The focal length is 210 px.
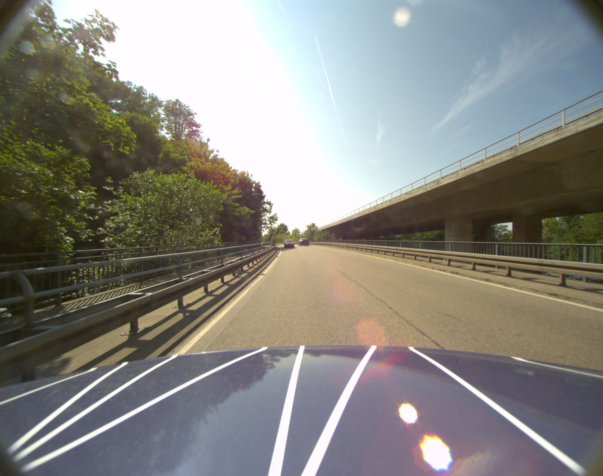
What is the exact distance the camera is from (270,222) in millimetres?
45798

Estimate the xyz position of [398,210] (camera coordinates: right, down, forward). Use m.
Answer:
(15.86, -4.94, 35.04)

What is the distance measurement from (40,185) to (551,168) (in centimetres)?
2743

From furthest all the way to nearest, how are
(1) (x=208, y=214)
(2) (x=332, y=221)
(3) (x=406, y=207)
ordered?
(2) (x=332, y=221), (3) (x=406, y=207), (1) (x=208, y=214)

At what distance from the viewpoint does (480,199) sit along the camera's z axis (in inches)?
873

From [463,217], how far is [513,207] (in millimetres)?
4794

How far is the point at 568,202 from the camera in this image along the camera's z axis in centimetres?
2011

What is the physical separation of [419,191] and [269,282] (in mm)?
23565

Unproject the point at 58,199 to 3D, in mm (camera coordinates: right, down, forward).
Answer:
(-5011, -845, 4347)

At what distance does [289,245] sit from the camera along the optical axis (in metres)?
38.2

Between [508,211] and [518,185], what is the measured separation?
8.92 meters

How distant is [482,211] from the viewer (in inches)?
909

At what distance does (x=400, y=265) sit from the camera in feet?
38.0

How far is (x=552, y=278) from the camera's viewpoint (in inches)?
204

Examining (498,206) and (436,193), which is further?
(436,193)

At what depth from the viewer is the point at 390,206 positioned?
31490 millimetres

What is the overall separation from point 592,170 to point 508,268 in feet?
53.6

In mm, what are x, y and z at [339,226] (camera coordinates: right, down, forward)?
(10509, -4006, 61326)

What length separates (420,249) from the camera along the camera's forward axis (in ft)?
42.7

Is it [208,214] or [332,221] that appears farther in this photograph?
[332,221]

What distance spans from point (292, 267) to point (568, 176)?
21045 mm

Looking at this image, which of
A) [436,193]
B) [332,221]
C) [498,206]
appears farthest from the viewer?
[332,221]
